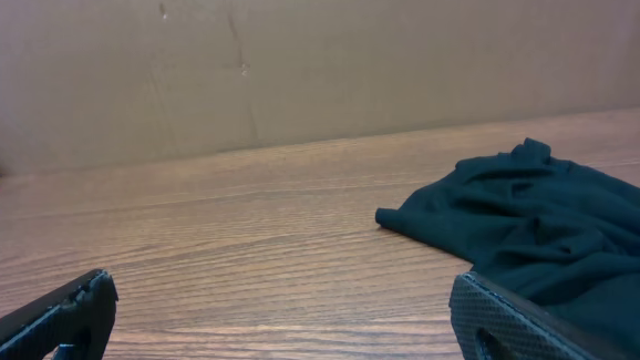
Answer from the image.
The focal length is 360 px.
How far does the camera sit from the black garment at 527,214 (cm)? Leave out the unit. 34.6
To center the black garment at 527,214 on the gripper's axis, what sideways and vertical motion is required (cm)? right by 23.7, down by 12.2
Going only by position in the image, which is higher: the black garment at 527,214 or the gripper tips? the black garment at 527,214
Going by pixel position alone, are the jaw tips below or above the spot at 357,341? above
